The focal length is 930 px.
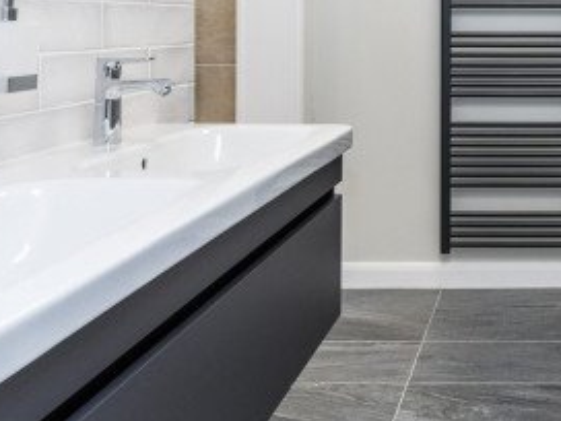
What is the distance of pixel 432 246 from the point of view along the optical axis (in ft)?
12.5

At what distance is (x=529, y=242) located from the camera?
360 centimetres

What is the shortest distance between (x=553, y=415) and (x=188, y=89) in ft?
4.55

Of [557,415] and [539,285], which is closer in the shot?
[557,415]

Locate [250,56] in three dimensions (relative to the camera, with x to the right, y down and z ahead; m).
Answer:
(-0.11, -0.58, 3.63)

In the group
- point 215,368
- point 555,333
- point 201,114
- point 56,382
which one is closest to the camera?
point 56,382

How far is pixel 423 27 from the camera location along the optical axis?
12.0 ft

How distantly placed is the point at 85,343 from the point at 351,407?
5.67 feet

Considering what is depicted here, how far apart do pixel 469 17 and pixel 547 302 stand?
116cm

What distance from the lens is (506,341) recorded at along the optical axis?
3.14 m

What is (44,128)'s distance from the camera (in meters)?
2.10

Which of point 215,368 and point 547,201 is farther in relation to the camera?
point 547,201

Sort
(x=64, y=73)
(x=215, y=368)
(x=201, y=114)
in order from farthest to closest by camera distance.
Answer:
(x=201, y=114), (x=64, y=73), (x=215, y=368)

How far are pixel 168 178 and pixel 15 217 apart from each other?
0.78ft

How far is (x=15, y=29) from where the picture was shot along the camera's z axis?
197cm

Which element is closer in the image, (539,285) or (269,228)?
(269,228)

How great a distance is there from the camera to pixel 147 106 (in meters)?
2.60

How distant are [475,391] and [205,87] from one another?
172 centimetres

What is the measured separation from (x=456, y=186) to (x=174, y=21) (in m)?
1.45

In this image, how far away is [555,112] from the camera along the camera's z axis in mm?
3581

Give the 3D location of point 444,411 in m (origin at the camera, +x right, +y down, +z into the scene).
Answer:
(0.46, 0.56, 2.61)

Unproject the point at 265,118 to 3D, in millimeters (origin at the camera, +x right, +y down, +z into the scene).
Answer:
(-50, -350, 3642)

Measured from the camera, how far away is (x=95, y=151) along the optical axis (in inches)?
84.5
